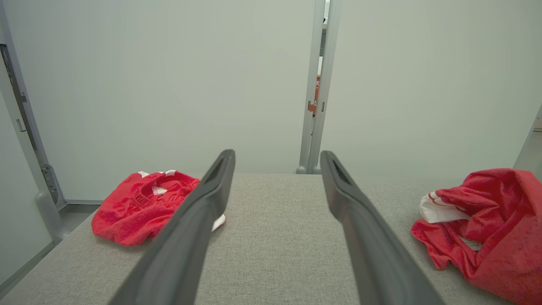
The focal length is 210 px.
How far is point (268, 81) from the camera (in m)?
0.71
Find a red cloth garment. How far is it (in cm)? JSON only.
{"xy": [497, 196], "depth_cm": 24.3}
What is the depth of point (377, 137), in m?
0.80
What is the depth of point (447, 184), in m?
0.50
